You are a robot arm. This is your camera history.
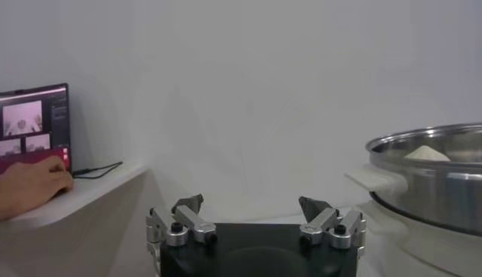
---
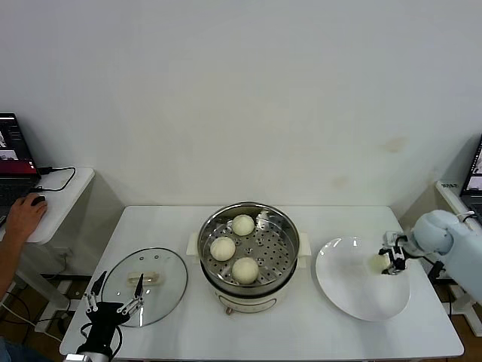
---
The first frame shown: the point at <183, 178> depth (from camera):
689 mm
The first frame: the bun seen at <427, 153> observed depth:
409 mm
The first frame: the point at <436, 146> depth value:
438 mm
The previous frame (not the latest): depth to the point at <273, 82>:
652 mm
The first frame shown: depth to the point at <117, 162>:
688 mm
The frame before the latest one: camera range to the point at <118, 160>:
693 mm
